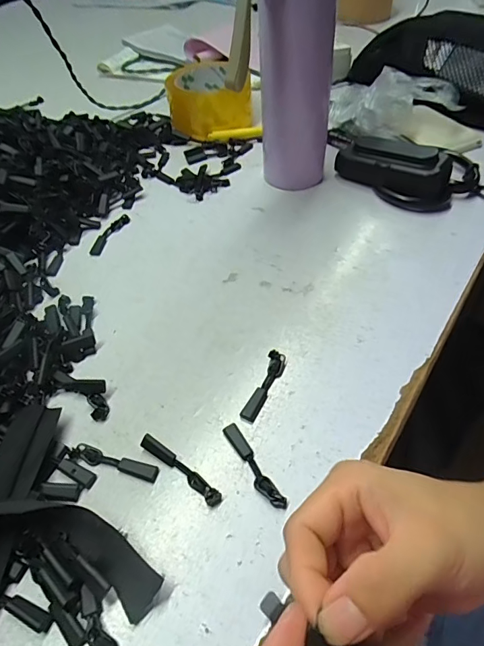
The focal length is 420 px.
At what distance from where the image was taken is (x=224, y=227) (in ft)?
1.346

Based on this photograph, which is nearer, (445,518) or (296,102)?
(445,518)

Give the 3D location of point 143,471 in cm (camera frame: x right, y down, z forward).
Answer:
(-5.9, 8.9, 25.5)

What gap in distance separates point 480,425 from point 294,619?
642 mm

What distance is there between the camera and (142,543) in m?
0.233

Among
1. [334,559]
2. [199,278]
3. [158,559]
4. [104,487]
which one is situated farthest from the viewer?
[199,278]

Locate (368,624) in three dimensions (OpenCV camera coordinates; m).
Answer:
(0.045, 0.107, 0.150)

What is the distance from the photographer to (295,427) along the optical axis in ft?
0.886

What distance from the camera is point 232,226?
1.348 ft

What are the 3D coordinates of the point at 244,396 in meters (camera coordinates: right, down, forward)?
(0.002, 0.049, 0.287)

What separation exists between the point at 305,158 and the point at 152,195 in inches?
6.49

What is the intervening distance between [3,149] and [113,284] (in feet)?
0.614

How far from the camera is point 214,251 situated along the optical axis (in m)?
0.390

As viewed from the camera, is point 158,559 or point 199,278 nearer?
point 158,559

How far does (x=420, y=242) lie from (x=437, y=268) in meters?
0.036

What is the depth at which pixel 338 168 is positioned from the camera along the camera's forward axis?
444 mm

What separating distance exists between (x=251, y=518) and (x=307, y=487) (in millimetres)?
37

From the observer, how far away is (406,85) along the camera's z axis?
1.484ft

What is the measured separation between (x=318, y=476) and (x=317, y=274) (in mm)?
171

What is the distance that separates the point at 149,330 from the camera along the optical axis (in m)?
0.333

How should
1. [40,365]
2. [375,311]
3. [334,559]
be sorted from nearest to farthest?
[334,559] < [40,365] < [375,311]

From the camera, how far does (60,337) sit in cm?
31.8

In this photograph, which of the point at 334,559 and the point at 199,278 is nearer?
the point at 334,559
